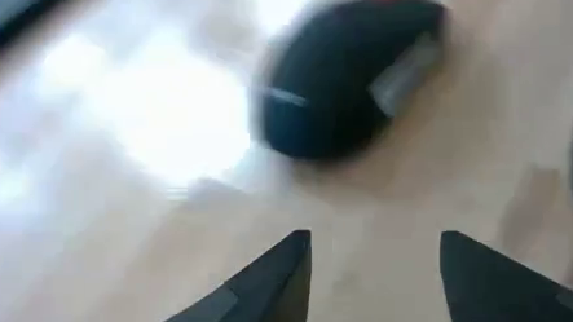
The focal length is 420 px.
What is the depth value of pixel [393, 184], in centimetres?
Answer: 16.3
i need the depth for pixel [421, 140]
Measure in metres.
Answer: 0.171
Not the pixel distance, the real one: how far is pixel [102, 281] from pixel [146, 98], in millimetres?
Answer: 120
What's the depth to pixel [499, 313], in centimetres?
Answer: 7.0
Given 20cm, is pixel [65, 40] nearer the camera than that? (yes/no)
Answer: No.
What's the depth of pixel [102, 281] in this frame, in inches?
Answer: 7.5
